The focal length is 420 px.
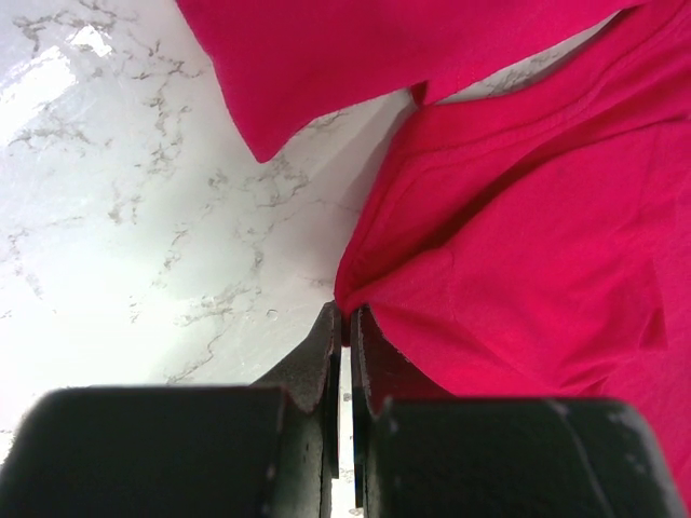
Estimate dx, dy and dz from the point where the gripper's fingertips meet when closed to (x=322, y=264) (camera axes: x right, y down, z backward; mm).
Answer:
(-11, -17, -28)

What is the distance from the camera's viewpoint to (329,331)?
0.367ft

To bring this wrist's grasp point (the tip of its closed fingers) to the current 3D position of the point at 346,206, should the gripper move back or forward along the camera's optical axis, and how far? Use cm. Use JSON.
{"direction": "forward", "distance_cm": 2.4}

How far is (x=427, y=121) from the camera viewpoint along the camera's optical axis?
0.168 metres

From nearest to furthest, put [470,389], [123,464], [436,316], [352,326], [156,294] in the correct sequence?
1. [123,464]
2. [352,326]
3. [156,294]
4. [436,316]
5. [470,389]

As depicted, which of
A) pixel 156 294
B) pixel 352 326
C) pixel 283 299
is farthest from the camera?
pixel 283 299

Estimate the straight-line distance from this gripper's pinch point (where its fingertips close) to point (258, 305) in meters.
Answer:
0.043

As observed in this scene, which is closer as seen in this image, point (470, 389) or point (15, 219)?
point (15, 219)

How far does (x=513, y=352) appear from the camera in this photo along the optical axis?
22.8 centimetres

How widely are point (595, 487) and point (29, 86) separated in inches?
6.10

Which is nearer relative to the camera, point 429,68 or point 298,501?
point 298,501

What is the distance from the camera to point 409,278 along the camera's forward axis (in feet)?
0.614

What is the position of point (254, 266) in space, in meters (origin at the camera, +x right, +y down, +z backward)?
(-0.038, 0.002, -0.166)

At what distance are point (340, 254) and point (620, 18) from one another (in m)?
0.165

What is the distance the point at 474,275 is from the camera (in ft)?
0.669

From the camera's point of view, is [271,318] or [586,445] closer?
[586,445]

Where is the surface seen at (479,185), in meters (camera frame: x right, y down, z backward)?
(0.058, -0.034, -0.190)

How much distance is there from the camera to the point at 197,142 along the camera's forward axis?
0.142m

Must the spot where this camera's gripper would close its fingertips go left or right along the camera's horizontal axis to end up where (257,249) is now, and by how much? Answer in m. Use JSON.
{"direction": "left", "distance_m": 0.035}

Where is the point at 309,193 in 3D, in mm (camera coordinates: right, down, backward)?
(-16, -26, -164)

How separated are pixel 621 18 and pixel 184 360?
0.789ft

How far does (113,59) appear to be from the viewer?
0.124 metres

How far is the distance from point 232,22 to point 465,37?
6.4cm

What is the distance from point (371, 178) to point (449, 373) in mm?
108

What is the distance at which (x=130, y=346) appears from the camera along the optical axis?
0.513 ft

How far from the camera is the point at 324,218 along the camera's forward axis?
0.171m
